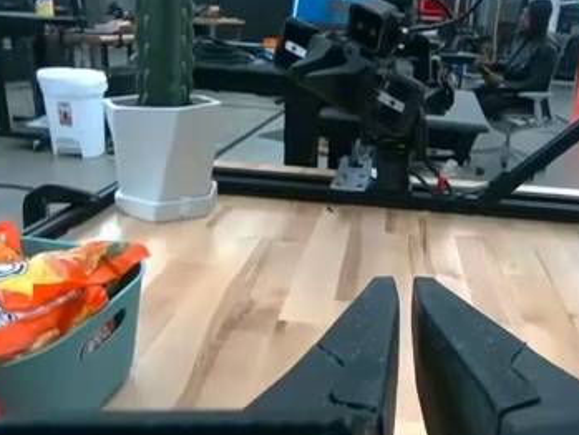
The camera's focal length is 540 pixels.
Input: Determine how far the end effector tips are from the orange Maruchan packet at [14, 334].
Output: approximately 9.4 inches
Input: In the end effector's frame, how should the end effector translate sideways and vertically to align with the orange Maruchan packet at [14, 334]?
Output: 7.0 inches to the left, 3.7 inches down
